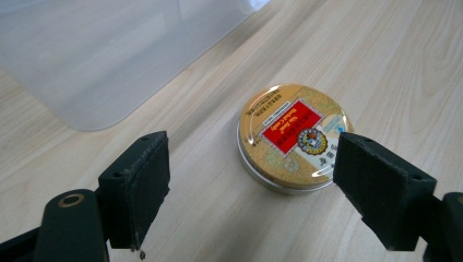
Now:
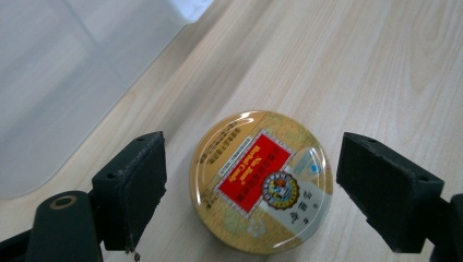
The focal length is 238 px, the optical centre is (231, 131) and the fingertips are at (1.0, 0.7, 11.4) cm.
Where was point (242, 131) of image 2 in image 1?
[283, 97]
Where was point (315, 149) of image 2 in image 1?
[341, 116]
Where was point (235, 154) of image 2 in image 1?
[276, 112]
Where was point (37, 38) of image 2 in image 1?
[122, 22]
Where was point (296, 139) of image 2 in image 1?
[326, 107]
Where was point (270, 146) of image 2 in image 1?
[304, 110]
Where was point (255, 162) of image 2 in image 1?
[293, 119]
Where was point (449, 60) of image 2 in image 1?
[456, 76]
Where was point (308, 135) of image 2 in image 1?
[336, 106]
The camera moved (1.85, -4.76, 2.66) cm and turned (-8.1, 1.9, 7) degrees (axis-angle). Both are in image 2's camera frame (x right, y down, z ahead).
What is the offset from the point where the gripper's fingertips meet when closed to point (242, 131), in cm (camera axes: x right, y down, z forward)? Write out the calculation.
Same point in image 1: (283, 97)
Lens distortion: small
Without the rotation = (283, 97) rotated by (8.1, -1.9, -7) degrees = (270, 56)
Parallax in y = 56 − 131 = -75 px
Pixels from centre = 56 − 131 = -75 px
Depth = (focal length × move down − pixels from centre × move ahead) ÷ parallax = (238 × (-4.76) − (-75) × 2.66) ÷ (-75) = (-1132.88 − (-199.5)) ÷ (-75) = -933.38 ÷ (-75) = 12.4 cm
Right of the camera = (x − centre x) × depth ÷ focal length = (242 − 231) × 12.4 ÷ 238 = 0.6 cm
Down from the camera = (y − centre y) × depth ÷ focal length = (131 − 131) × 12.4 ÷ 238 = 0.0 cm
Offset = (right, down, depth) − fingertips = (0.6, 0.0, 12.4) − (1.0, 0.7, 11.4) = (-0.4, -0.7, 1.0) cm
Between the fingers? maybe
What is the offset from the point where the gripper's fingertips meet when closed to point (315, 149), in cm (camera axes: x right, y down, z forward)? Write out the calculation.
Same point in image 1: (341, 116)
Lens distortion: small
Without the rotation = (341, 116) rotated by (8.1, -1.9, -7) degrees = (329, 69)
Parallax in y = 69 − 149 = -80 px
Pixels from centre = 69 − 131 = -62 px
Depth = (focal length × move down − pixels from centre × move ahead) ÷ parallax = (238 × (-4.76) − (-62) × 2.66) ÷ (-80) = (-1132.88 − (-164.92)) ÷ (-80) = -967.96 ÷ (-80) = 12.1 cm
Right of the camera = (x − centre x) × depth ÷ focal length = (315 − 231) × 12.1 ÷ 238 = 4.3 cm
Down from the camera = (y − centre y) × depth ÷ focal length = (149 − 131) × 12.1 ÷ 238 = 0.9 cm
Offset = (right, down, depth) − fingertips = (4.3, 0.9, 12.1) − (1.0, 0.7, 11.4) = (3.3, 0.2, 0.7) cm
Between the fingers? maybe
